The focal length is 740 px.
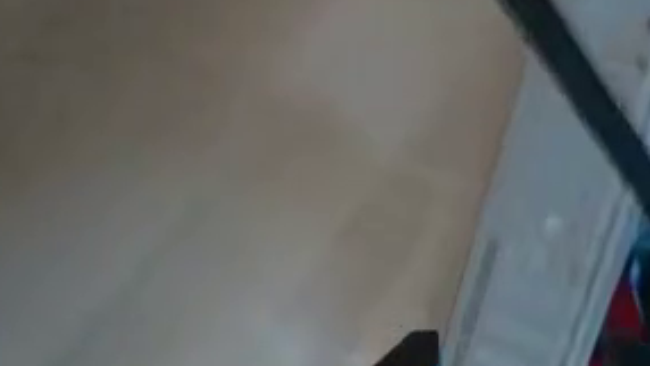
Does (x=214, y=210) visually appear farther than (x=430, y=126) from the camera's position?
No

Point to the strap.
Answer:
(553, 26)

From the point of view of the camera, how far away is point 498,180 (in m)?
0.258

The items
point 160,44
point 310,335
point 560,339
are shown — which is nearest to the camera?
point 160,44

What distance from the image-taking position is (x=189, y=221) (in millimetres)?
127

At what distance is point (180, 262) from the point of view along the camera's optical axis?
12.8 centimetres

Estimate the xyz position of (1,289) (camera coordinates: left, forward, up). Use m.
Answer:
(0.040, 0.098, -0.014)

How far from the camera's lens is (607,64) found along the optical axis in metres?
0.234

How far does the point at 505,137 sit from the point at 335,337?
10.3cm

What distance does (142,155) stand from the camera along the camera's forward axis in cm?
11.2

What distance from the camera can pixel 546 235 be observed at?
25.3cm

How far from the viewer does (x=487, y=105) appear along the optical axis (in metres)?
0.244

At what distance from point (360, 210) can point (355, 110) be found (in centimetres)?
3.1

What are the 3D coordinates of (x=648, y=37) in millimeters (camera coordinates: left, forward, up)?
(-104, 226, 47)

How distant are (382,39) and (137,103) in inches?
2.82

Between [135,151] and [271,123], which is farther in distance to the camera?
[271,123]

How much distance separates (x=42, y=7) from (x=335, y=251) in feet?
0.335

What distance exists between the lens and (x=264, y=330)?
0.531 feet
